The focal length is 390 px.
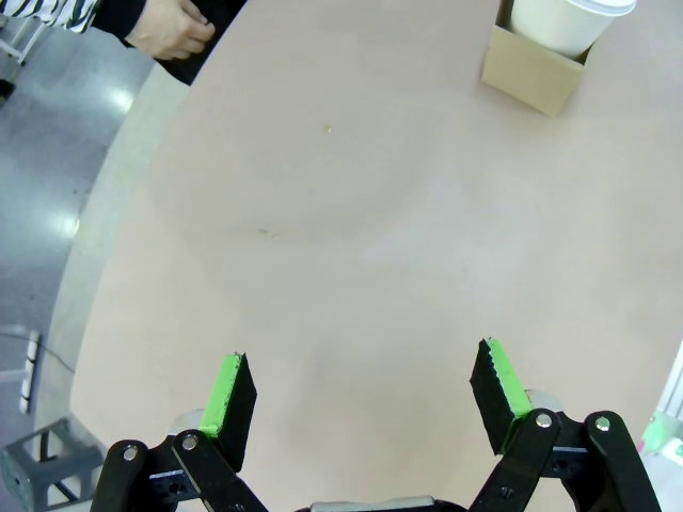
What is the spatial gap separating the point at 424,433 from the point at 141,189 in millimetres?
390

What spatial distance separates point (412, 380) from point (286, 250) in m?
0.163

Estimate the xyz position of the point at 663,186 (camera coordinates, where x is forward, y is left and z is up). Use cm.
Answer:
(29.1, -32.7, 7.7)

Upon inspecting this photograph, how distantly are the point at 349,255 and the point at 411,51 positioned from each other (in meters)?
0.220

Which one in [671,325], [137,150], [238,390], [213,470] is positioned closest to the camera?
[213,470]

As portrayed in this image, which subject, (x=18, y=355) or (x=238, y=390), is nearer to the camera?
(x=238, y=390)

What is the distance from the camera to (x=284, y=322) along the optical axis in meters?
0.349

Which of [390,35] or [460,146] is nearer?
[460,146]

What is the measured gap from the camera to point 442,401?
316mm

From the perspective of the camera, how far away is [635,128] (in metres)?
0.302

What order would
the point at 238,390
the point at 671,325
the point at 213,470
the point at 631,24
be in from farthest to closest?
the point at 631,24 → the point at 671,325 → the point at 238,390 → the point at 213,470

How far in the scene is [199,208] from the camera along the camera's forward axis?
37.8cm

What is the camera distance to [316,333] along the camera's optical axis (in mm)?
342

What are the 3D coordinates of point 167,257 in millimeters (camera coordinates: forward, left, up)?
(380, 183, 4)

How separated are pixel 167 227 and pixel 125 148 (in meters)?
1.343

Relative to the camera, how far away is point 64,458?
1.179 meters

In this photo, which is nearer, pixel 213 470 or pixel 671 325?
pixel 213 470

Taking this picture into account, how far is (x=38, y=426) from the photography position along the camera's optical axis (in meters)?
1.429

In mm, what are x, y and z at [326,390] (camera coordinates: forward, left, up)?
(335, 14, -116)

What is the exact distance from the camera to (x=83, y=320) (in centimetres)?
140.1

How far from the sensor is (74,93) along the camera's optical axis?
1547 millimetres

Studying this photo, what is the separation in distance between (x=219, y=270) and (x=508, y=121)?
31.4 centimetres

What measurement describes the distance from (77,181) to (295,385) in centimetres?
169.7
